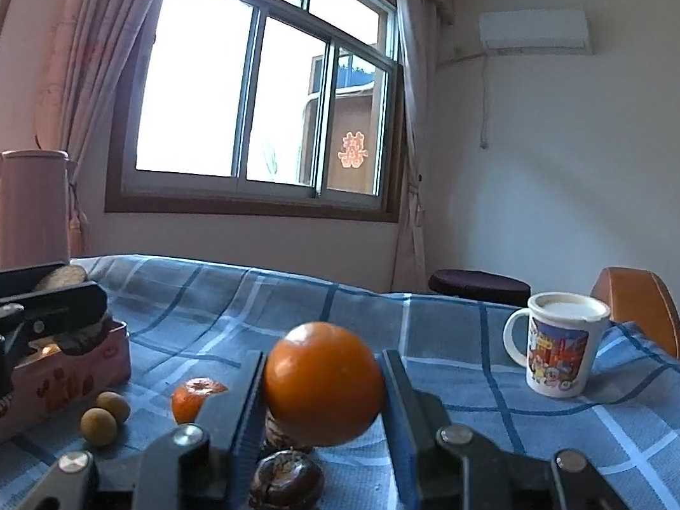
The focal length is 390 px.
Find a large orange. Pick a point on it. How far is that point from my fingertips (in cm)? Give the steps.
Where the fingertips would meet: at (322, 369), depth ≈ 12.9 cm
Large orange: at (322, 376), depth ≈ 9.7 cm
Forward = object depth - fingertip depth = 9.7 - 12.9 = -3.2 cm
Right of the fingertips ≈ 0.0 cm
Down from the fingertips ≈ -0.7 cm
Distance = √(forward² + right² + down²) = √((-3.2)² + 0.0² + (-0.7)²) = 3.3 cm
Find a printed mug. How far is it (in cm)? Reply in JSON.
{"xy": [569, 325], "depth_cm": 32.1}
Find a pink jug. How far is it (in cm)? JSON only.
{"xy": [29, 178], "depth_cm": 43.9}
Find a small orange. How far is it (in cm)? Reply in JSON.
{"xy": [191, 394], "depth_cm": 25.4}
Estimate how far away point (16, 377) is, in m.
0.201
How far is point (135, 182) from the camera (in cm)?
130.5
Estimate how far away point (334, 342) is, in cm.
10.5
